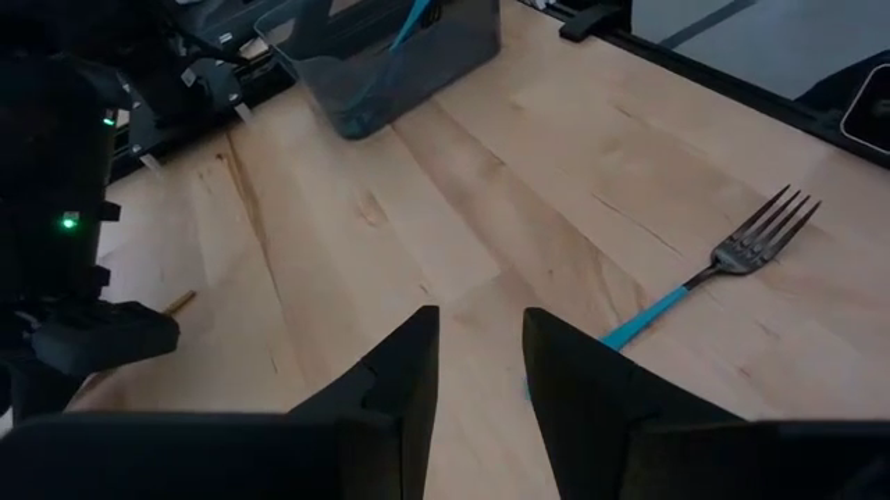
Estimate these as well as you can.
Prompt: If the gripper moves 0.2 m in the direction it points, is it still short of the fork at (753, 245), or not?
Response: No.

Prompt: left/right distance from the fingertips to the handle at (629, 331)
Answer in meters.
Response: 0.080 m to the right.

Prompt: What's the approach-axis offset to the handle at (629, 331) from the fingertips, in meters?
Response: 0.102 m.

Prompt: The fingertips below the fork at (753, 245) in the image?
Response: Yes.

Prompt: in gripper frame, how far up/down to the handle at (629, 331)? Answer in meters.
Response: 0.058 m down.

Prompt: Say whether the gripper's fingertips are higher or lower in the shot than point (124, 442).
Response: Higher.

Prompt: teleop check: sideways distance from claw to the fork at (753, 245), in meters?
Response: 0.149 m to the right.

